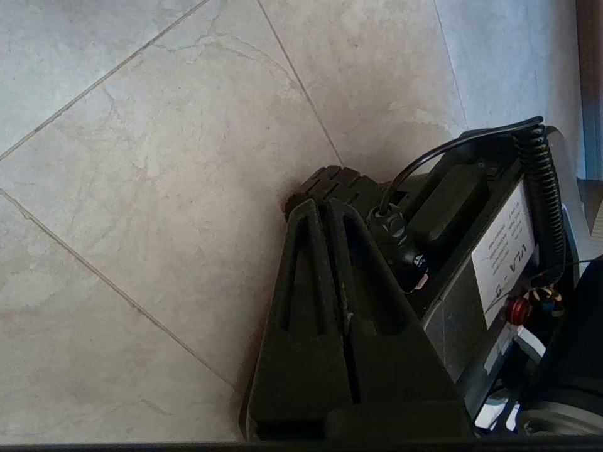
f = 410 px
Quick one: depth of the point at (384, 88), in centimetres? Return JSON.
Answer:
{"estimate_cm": 58.0}
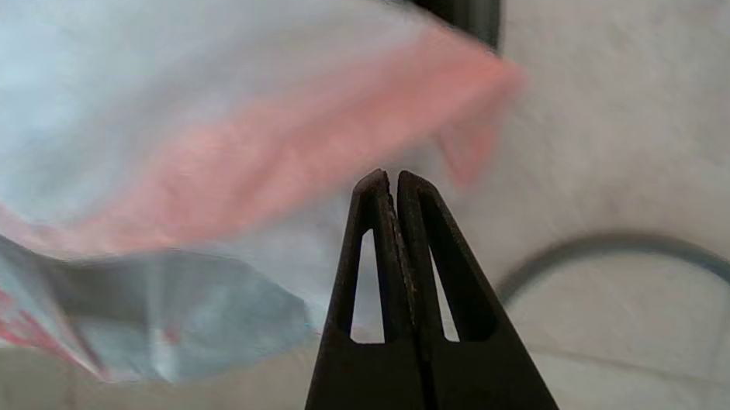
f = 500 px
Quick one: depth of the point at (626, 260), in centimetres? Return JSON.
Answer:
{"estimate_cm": 40.9}
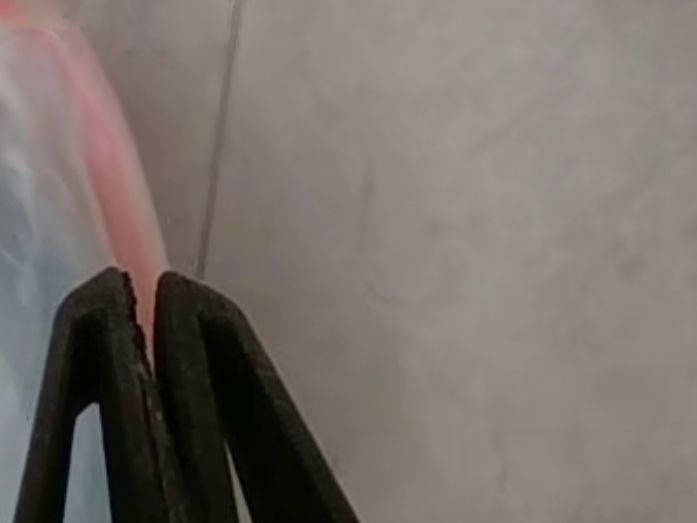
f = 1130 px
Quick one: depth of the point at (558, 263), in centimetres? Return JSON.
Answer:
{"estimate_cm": 51.3}
